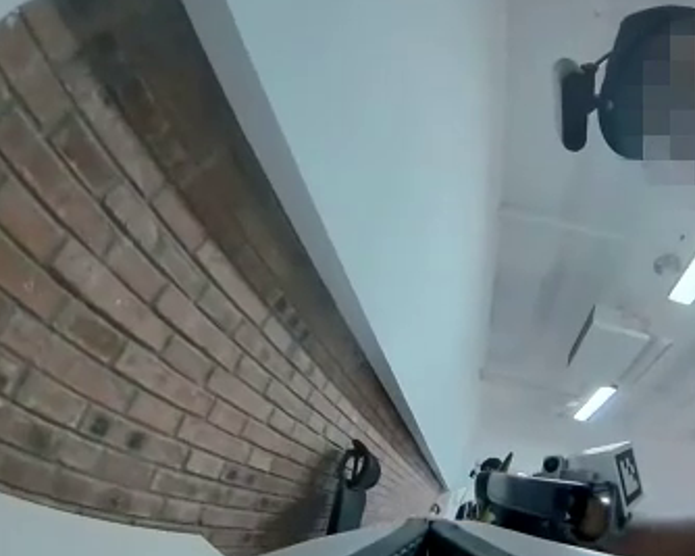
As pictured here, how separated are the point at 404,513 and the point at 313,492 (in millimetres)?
1907

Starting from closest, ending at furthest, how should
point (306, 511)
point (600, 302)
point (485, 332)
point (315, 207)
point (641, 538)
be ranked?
point (641, 538) → point (315, 207) → point (306, 511) → point (600, 302) → point (485, 332)

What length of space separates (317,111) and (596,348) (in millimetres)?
3147

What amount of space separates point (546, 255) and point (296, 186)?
2.43m

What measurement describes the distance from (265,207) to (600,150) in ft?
6.57

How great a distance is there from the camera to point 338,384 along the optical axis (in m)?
1.08

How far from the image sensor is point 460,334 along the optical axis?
2018 millimetres

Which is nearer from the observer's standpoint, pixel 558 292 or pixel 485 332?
pixel 558 292

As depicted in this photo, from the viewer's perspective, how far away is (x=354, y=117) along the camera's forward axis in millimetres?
669

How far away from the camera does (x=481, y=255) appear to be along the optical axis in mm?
2045

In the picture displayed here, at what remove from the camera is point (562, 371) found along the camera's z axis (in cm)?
313.6

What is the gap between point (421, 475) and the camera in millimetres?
2508

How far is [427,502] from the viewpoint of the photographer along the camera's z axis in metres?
3.04

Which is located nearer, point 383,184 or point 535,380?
point 383,184

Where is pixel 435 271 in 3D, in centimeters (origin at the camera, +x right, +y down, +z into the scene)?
(36.9, -3.5, 131.2)

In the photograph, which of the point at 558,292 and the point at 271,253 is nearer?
the point at 271,253

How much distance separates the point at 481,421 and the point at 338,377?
15.195 feet

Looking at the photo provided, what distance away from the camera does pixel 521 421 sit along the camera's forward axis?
163.64 inches

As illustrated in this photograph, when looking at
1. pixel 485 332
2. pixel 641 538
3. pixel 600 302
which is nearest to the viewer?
pixel 641 538

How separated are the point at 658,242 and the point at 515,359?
2.34 meters

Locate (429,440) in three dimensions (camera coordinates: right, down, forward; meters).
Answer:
(0.543, 1.117, 1.916)

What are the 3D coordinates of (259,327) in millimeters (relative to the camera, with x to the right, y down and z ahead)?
(-210, 111, 747)

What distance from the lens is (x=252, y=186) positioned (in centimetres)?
68.1
